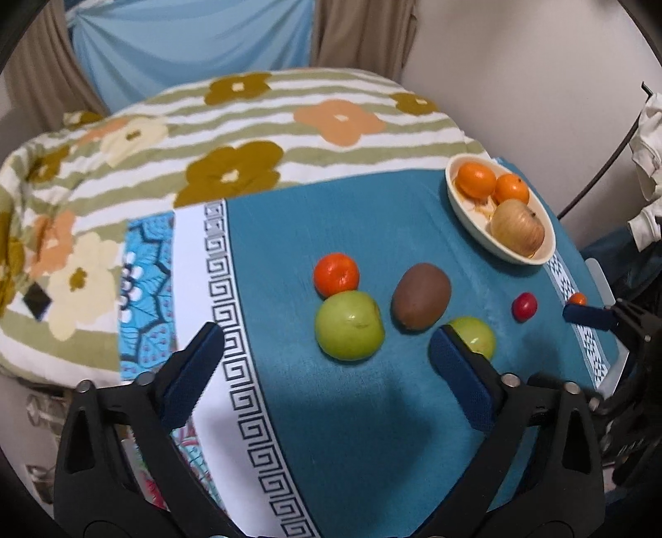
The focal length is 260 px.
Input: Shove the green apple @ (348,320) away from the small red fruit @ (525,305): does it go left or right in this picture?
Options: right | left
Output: left
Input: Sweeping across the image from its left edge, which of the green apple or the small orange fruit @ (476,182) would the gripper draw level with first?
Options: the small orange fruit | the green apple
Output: the green apple
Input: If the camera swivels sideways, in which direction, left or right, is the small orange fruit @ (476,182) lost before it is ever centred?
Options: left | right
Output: left
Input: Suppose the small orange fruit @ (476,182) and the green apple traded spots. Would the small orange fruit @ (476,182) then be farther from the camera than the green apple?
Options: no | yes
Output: no
